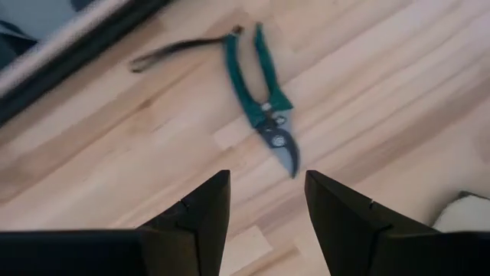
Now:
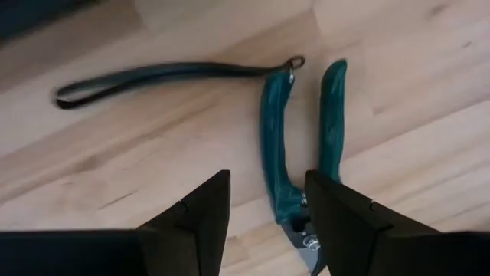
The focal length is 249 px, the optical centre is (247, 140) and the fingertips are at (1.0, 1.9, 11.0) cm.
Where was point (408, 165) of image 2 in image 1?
[332, 82]
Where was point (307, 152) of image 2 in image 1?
[260, 82]
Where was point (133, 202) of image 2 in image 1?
[171, 125]
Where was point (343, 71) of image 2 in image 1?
[261, 27]
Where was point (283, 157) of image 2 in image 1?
[245, 86]
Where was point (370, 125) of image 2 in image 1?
[293, 59]
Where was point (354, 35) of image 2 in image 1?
[267, 11]
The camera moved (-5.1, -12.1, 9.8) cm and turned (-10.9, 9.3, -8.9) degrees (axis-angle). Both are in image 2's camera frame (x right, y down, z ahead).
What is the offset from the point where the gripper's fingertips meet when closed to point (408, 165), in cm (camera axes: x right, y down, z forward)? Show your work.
Same point in image 1: (332, 82)
Lens distortion: small
With the camera's turn undone = (332, 82) rotated by (10.9, -9.3, 8.9) degrees = (304, 44)
Shift in y = 44 - 165 = -121 px
Pixels from centre = 44 - 140 = -96 px
Depth = (focal length · move down - pixels from centre · move ahead) / shift = (249 · (-12.1) - (-96) · 9.8) / (-121) = (-3012.9 - (-940.8)) / (-121) = -2072.1 / (-121) = 17.1 cm
Right of the camera = (x - centre x) · depth / focal length = (408 - 247) · 17.1 / 249 = 11.1 cm
Down from the camera = (y - centre y) · depth / focal length = (165 - 140) · 17.1 / 249 = 1.7 cm
Offset = (right, down, depth) - fingertips = (11.1, 1.7, 17.1) - (1.0, 1.9, 11.0) = (10.1, -0.2, 6.1) cm
Is that point where the fingertips would close? no
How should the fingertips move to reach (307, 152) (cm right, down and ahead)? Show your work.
Same point in image 1: (260, 82)
Lens distortion: small
With the camera's turn undone = (260, 82) rotated by (10.9, -9.3, 8.9) degrees = (232, 29)
Shift in y = 29 - 152 = -123 px
Pixels from centre = 29 - 140 = -111 px
Depth = (focal length · move down - pixels from centre · move ahead) / shift = (249 · (-12.1) - (-111) · 9.8) / (-123) = (-3012.9 - (-1087.8)) / (-123) = -1925.1 / (-123) = 15.7 cm
Right of the camera = (x - centre x) · depth / focal length = (307 - 247) · 15.7 / 249 = 3.8 cm
Down from the camera = (y - centre y) · depth / focal length = (152 - 140) · 15.7 / 249 = 0.8 cm
Offset = (right, down, depth) - fingertips = (3.8, 0.8, 15.7) - (1.0, 1.9, 11.0) = (2.8, -1.1, 4.7) cm
Is that point where the fingertips would close? no
